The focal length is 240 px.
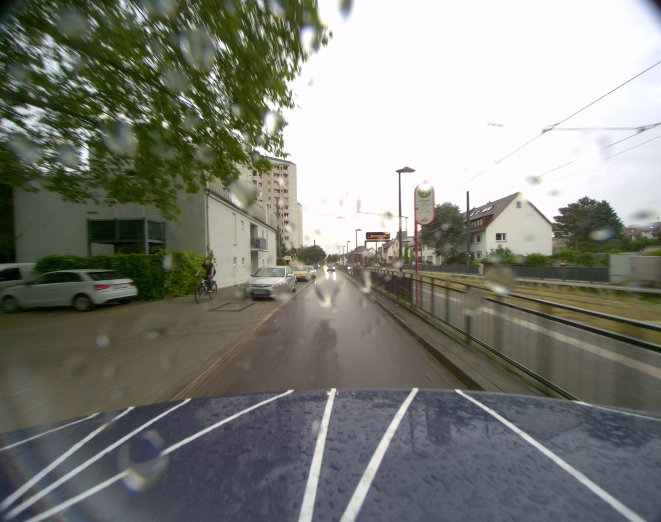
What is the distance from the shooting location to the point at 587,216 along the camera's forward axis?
65827 mm

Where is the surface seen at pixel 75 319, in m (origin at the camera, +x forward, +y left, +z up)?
(7.55, 7.86, -1.83)

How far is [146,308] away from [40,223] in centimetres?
1100

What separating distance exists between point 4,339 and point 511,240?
4875 centimetres

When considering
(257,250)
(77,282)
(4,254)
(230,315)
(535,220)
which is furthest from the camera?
(535,220)

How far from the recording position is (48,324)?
7120mm

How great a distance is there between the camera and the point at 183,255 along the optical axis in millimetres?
11693

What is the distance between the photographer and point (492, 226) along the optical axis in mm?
37980

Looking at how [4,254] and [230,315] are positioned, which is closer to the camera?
[230,315]

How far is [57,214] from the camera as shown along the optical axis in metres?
13.7

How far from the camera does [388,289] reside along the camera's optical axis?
9.28 m

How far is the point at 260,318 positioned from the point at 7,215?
17662 millimetres

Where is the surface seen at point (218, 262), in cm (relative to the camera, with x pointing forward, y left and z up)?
(1498, 687, -12)

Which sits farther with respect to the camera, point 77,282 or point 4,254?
point 4,254

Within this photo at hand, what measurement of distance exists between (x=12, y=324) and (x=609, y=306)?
18.9 metres

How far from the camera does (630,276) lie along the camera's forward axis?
10230 millimetres

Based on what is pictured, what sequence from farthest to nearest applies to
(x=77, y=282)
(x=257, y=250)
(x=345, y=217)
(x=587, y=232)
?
(x=587, y=232) → (x=345, y=217) → (x=257, y=250) → (x=77, y=282)

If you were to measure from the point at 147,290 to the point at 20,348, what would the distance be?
572 cm

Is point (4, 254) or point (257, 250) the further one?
point (257, 250)

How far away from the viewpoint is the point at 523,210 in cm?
3806

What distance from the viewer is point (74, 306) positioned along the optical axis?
802 centimetres

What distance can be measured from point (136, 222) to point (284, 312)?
9.32 metres

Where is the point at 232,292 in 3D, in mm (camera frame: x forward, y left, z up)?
(13703, 5504, -1795)
